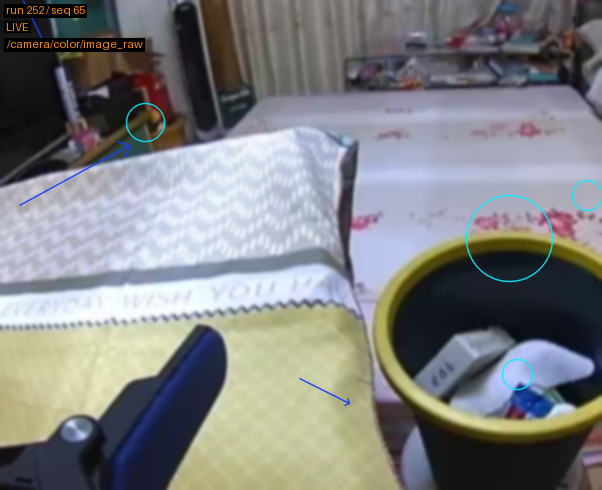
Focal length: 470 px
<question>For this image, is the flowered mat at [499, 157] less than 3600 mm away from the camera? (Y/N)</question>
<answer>Y</answer>
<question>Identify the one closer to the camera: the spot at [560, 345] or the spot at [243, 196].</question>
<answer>Going with the spot at [560, 345].</answer>
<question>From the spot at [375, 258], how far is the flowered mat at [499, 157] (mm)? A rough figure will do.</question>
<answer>706 mm or so.</answer>
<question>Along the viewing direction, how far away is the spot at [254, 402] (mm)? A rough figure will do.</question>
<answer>Somewhere near 283 mm.</answer>
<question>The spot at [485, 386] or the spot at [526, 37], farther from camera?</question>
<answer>The spot at [526, 37] is further.</answer>
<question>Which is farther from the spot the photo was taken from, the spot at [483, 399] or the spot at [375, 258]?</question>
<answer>It's the spot at [375, 258].</answer>
